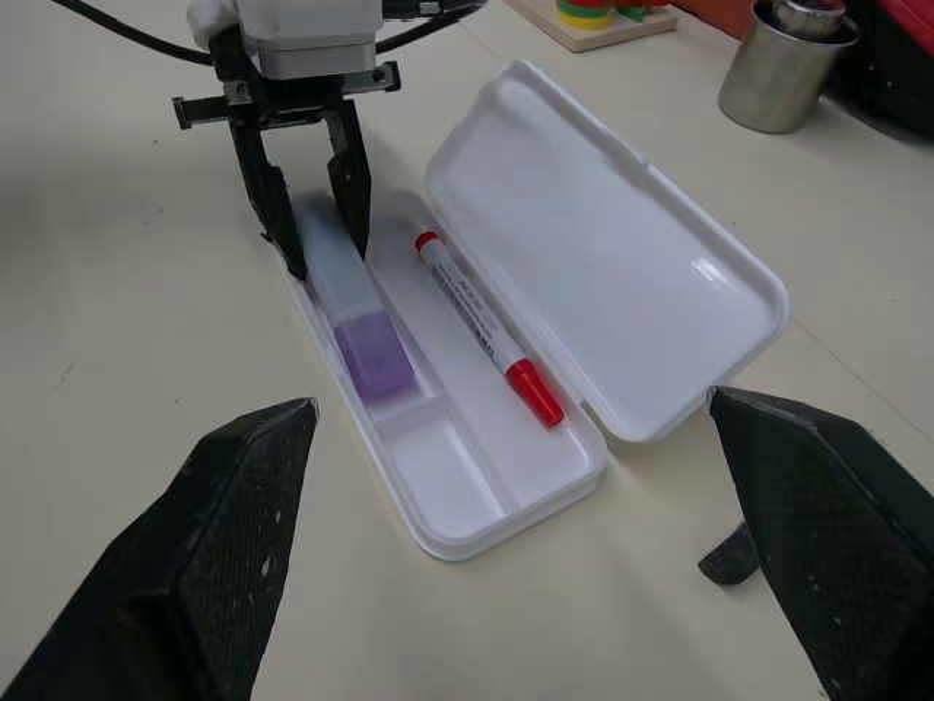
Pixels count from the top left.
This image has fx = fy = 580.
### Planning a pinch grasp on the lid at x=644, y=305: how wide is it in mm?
89 mm.

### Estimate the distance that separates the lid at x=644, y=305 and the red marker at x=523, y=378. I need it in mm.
61 mm.

